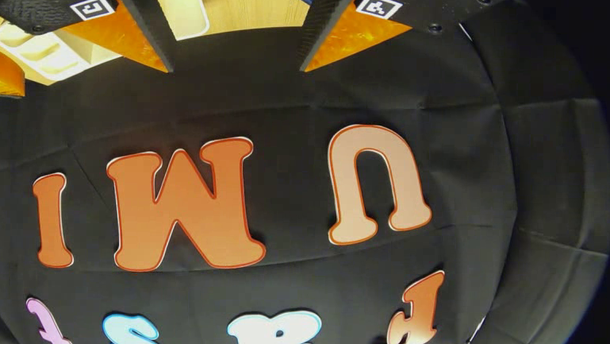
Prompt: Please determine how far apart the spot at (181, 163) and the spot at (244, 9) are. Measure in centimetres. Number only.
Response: 49.8

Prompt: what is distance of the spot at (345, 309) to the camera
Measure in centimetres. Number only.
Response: 57.9

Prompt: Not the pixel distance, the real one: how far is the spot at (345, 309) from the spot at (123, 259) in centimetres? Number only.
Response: 59.5

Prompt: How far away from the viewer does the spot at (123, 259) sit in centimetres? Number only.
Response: 46.6

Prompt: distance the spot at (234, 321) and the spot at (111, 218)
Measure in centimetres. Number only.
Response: 43.5

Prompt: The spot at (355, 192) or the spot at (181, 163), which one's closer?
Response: spot at (181, 163)

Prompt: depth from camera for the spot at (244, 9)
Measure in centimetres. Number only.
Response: 53.7

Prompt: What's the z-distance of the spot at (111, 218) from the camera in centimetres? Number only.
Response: 47.8

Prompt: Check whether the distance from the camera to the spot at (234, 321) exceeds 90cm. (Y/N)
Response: N.

